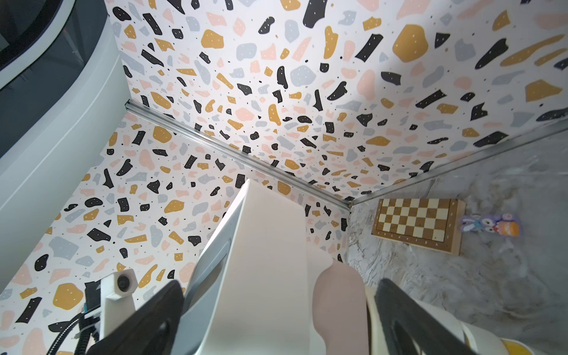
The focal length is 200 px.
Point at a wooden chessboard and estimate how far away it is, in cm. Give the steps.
Position in the image: (419, 222)
Opposite edges: (377, 208), (459, 228)
Size in pixels = sqrt((459 - 377)**2 + (228 - 208)**2) = 84 px
Actual size ~ 23.1 cm
Distance = focal length * actual size / size in pixels = 200 * 23.1 / 84 = 55.0 cm
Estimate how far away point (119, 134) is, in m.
0.68
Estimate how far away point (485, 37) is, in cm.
33.1
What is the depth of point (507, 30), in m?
0.32
